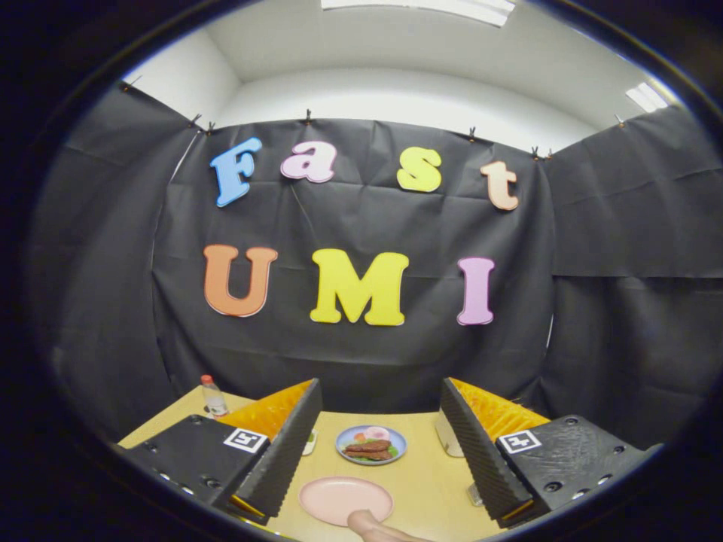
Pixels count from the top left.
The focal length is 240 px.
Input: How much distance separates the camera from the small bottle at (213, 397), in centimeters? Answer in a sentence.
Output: The small bottle at (213, 397) sits 47.7 cm from the camera.
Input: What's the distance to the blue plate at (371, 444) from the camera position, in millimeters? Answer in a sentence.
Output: The blue plate at (371, 444) appears at a camera distance of 502 mm.
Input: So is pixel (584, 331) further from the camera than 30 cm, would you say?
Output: Yep
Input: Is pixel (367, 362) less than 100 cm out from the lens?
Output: Yep
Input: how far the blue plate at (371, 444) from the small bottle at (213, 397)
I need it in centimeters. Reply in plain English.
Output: Straight-line distance, the blue plate at (371, 444) to the small bottle at (213, 397): 46.1 cm.
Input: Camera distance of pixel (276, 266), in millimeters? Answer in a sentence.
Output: Pixel (276, 266) appears at a camera distance of 856 mm.
